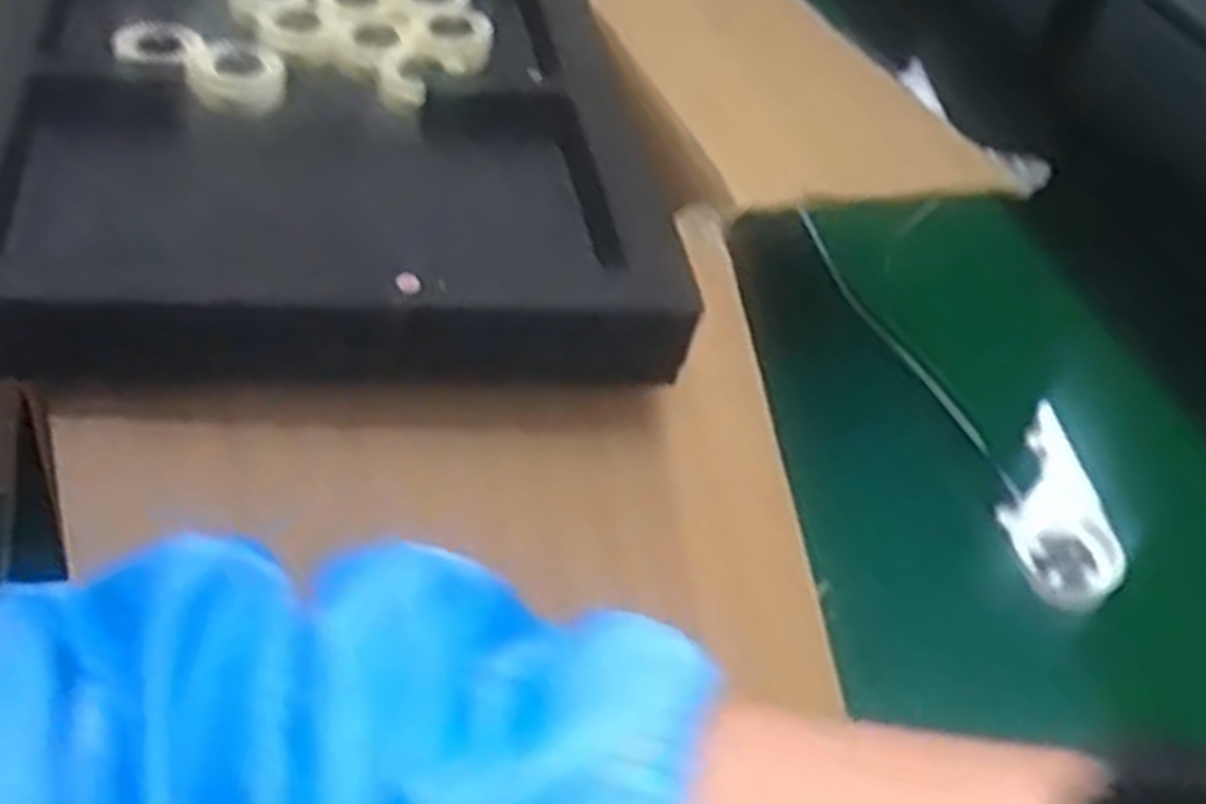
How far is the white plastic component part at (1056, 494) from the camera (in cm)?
56.5
